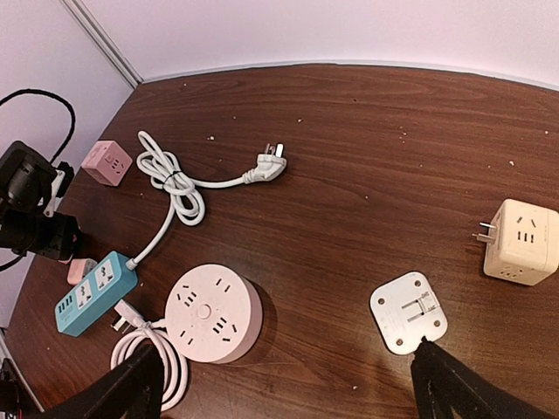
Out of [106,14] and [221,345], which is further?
[106,14]

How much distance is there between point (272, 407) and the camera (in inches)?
9.16

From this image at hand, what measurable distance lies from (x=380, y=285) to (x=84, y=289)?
37.7 centimetres

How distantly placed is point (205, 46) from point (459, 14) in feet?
1.518

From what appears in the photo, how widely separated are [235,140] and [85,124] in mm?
472

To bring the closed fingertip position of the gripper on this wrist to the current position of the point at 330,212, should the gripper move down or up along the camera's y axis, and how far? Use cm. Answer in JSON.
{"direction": "up", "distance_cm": 4.9}

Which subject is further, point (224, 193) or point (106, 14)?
point (106, 14)

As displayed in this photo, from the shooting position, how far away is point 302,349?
25.4 cm

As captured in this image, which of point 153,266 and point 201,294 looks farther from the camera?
point 153,266

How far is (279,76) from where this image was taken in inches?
18.38

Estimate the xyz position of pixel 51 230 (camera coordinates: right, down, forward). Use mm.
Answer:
(-329, 32, 331)

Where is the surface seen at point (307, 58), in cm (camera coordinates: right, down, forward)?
(4.1, -26.0, 47.0)

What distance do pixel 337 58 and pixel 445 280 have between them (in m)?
0.382

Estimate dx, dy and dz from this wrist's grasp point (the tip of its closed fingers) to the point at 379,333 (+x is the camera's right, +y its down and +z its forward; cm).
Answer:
(8.4, 5.8, 14.7)

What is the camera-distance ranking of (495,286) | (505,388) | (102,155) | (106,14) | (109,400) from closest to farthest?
1. (109,400)
2. (505,388)
3. (495,286)
4. (102,155)
5. (106,14)

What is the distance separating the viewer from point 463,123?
1.027ft

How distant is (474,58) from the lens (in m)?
0.341

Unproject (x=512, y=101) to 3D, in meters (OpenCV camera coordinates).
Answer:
(0.313, -0.145, 0.304)

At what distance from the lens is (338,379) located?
0.230 meters

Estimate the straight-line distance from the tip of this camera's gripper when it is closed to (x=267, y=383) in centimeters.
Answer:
19.1

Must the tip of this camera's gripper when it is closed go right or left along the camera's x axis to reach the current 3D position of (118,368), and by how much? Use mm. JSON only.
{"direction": "left", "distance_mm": 52}

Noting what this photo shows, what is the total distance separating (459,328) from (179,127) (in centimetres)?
50.0

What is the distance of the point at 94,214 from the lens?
1.487 feet

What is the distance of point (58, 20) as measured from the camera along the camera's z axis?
45.2 cm

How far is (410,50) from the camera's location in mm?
381

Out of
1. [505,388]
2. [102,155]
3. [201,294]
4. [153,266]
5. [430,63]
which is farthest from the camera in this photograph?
[102,155]

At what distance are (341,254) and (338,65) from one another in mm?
317
